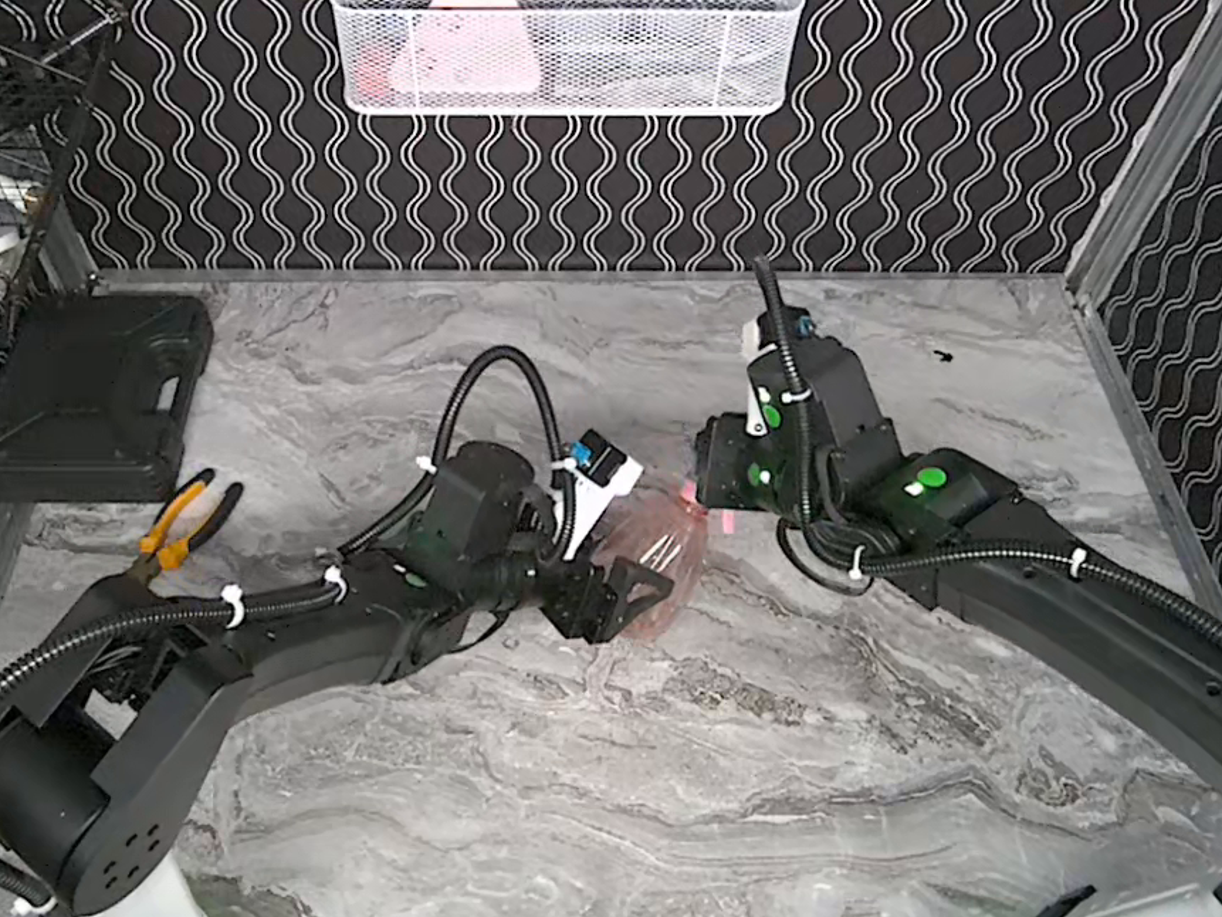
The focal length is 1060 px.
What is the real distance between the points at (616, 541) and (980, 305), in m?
0.602
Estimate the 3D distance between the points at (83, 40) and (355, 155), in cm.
30.1
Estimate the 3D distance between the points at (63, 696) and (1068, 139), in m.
1.094
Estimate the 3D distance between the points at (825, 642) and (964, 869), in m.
0.205
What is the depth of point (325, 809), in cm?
85.9
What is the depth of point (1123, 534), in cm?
102.1
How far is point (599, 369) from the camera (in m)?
1.142
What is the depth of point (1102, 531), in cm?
102.0
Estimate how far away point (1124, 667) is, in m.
0.496
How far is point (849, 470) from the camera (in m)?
0.628
